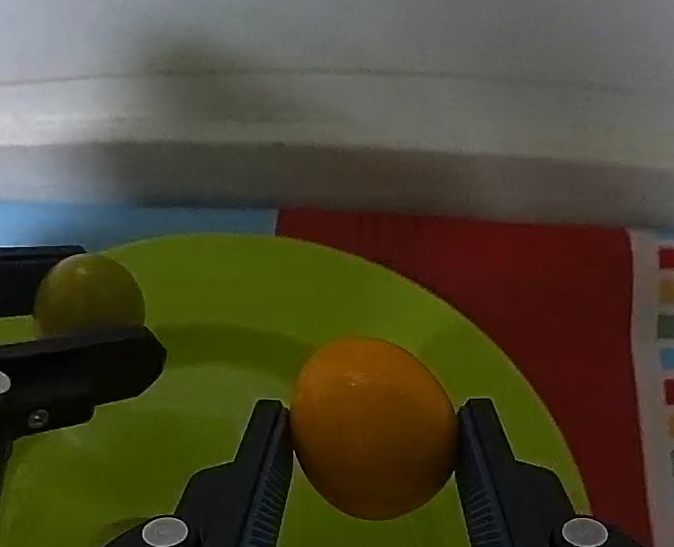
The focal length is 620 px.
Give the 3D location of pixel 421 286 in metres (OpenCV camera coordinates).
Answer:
(0.028, 0.004, 0.206)

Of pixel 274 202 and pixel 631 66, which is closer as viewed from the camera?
pixel 631 66

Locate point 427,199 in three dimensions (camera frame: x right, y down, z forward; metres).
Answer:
(0.032, -0.026, 0.218)

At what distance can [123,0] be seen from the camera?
7.28 inches

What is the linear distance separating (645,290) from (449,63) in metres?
0.10

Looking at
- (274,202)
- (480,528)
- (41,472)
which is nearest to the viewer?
(480,528)

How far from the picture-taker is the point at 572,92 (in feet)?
0.64

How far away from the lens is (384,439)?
105mm

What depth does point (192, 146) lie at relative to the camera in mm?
213

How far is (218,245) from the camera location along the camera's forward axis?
0.688 feet

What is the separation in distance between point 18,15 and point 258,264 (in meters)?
0.13

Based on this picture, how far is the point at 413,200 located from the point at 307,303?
5.5cm

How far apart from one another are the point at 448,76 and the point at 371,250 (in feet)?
0.21

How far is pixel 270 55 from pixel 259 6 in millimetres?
19

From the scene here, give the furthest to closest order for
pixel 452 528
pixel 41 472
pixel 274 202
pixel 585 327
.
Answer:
pixel 274 202, pixel 585 327, pixel 41 472, pixel 452 528

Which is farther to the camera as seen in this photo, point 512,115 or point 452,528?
point 512,115

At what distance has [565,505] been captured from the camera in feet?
0.27

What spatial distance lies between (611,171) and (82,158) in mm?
197

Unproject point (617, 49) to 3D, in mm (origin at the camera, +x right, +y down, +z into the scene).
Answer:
(92, -74, 178)

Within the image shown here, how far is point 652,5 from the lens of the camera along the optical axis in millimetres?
163

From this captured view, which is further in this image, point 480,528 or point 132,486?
point 132,486

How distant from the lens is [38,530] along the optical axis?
163 mm

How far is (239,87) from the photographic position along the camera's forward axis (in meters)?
0.21
